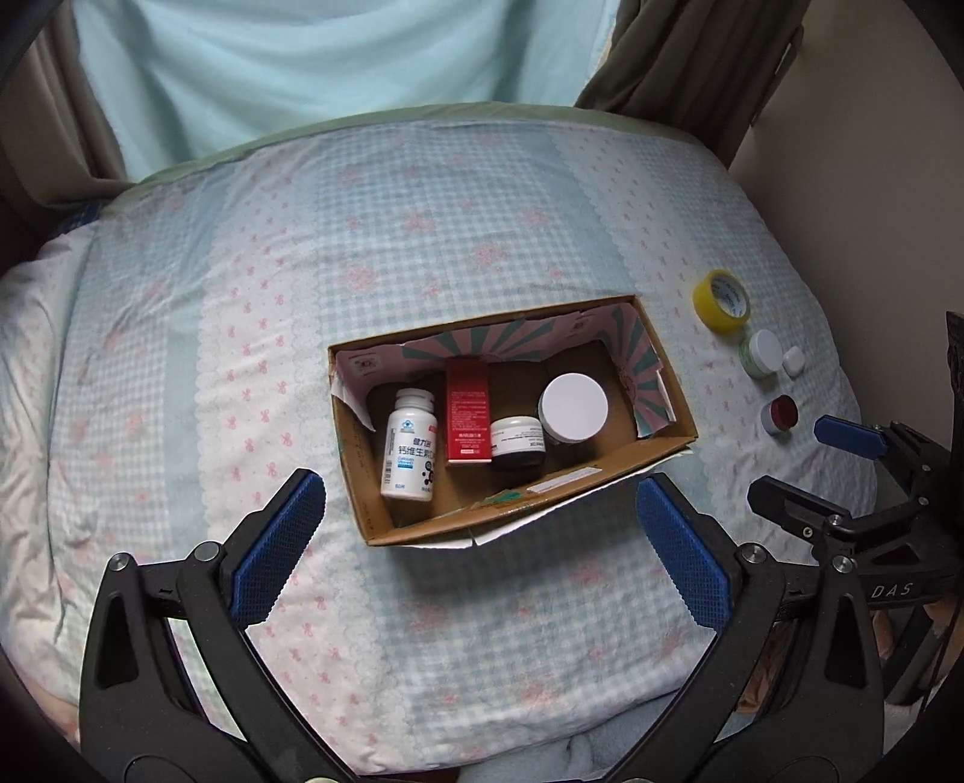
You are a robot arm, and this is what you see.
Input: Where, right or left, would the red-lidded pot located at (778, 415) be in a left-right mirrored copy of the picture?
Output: left
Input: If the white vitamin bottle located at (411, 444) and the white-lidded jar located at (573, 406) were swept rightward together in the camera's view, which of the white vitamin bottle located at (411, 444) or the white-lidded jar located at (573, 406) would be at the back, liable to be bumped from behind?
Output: the white vitamin bottle
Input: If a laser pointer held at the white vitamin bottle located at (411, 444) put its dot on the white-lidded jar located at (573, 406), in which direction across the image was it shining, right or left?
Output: right
